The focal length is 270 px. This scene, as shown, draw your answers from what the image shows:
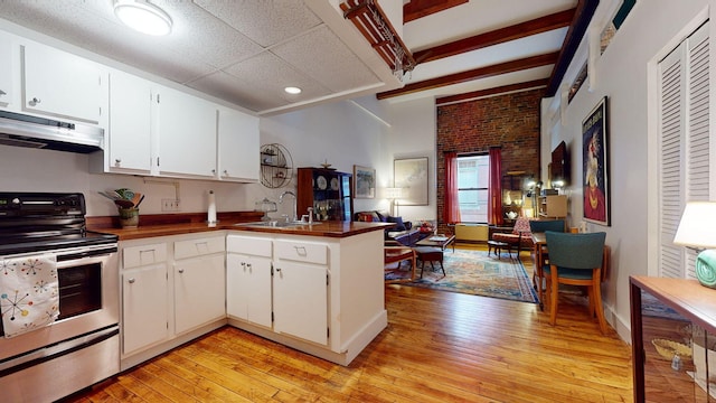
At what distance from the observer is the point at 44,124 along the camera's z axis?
165cm

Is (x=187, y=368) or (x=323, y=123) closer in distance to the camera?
(x=187, y=368)

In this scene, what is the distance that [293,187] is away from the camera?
13.7 ft

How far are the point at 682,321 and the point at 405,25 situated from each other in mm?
4287

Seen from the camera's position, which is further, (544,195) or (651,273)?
(544,195)

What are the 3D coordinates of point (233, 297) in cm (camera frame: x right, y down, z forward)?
(-112, 86, 239)

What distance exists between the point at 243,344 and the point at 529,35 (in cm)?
543

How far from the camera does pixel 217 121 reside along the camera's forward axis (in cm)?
262

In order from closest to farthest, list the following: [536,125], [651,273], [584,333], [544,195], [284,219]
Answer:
1. [651,273]
2. [584,333]
3. [284,219]
4. [544,195]
5. [536,125]

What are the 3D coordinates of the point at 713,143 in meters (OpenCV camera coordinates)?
(1.79, -0.29, 1.34)

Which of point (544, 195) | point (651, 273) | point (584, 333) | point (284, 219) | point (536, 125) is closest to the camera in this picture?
point (651, 273)

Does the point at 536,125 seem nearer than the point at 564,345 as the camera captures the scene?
No

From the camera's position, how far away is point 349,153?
19.5ft

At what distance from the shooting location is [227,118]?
2.71m

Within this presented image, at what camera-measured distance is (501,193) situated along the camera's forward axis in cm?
686

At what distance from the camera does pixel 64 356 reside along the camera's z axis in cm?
155

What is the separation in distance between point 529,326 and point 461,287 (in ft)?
3.74

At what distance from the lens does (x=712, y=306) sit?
0.88m

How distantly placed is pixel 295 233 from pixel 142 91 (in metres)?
1.66

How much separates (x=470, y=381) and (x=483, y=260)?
13.0 ft

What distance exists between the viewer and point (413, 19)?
3623 millimetres

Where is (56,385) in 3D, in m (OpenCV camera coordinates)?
(-1.72, 1.05, 1.52)

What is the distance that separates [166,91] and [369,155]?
4.99 meters
